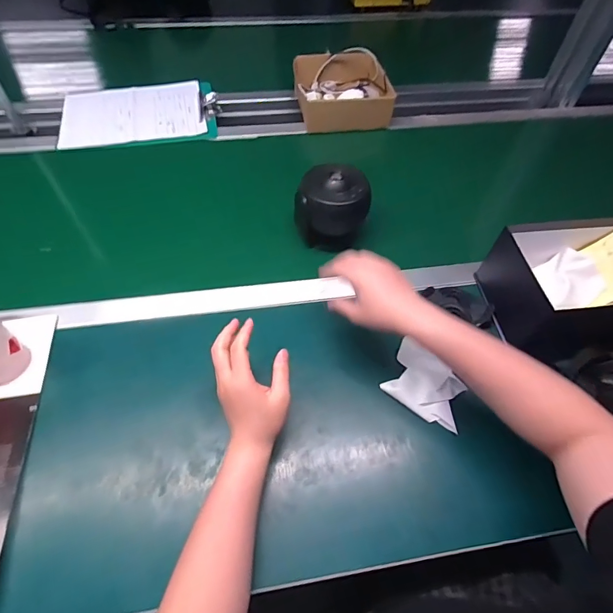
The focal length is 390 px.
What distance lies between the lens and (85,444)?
18.20 inches

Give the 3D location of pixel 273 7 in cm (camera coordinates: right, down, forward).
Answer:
(-16.0, -145.3, 191.7)

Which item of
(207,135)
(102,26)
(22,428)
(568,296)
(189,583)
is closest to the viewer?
(189,583)

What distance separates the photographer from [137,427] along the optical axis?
1.574 ft

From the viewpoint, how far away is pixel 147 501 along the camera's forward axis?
17.32 inches

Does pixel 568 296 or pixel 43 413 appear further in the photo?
pixel 568 296

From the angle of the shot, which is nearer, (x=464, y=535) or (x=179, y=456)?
(x=464, y=535)

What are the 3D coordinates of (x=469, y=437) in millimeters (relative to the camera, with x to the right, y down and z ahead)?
(198, 159, 477)

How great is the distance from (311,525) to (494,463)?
0.724ft

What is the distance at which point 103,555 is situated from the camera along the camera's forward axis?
0.414m

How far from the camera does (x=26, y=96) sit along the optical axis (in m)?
0.830

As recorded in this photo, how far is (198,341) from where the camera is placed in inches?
21.77

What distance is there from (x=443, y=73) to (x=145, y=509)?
2374 mm

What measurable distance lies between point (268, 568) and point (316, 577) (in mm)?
51

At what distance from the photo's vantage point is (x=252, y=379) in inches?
16.69

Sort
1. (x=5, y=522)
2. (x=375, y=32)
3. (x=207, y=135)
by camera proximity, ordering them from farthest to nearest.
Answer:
(x=375, y=32) → (x=207, y=135) → (x=5, y=522)

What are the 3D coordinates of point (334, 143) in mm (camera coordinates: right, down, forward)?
(61, -360, 870)

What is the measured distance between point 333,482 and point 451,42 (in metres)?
2.271

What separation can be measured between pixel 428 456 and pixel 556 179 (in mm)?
938

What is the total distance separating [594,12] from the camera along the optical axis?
79.3 centimetres

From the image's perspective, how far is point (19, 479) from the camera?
44.0cm

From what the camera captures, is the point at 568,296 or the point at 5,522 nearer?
the point at 5,522

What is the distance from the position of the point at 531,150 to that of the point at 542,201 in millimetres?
158
